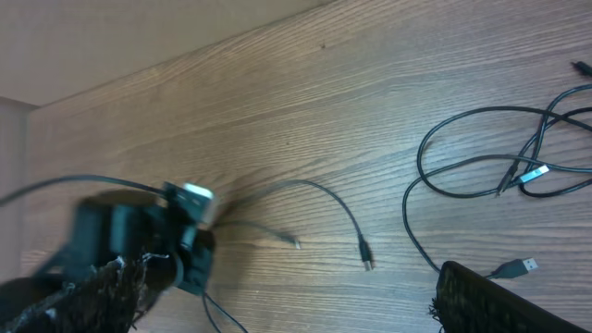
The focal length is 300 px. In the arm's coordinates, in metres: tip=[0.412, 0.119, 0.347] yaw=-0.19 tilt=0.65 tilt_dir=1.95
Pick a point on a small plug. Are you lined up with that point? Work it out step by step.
Small plug: pixel (364, 248)
Spot straight below the gripper: (390, 214)
Offset right in the picture ≈ -0.036 m
Offset up in the picture ≈ -0.049 m
Picture right, in the arm's axes = (cos(yaw), sin(yaw)) = (cos(-0.19), sin(-0.19)) = (0.982, -0.189)
Picture up, in the arm's axes = (-sin(yaw), cos(yaw)) = (0.189, 0.982)
Move = offset right · picture right + offset up · picture up = -0.036 · (0.982, -0.189) + (-0.049) · (0.189, 0.982) = (-0.045, -0.041) m
Goal = tip + move = (0.412, 0.119) + (-0.045, -0.041) = (0.367, 0.078) m
Length of the move = √((-0.045)² + (-0.041)²) = 0.061 m
Lined up (within 0.02 m)? 0.061 ≥ 0.02, so no
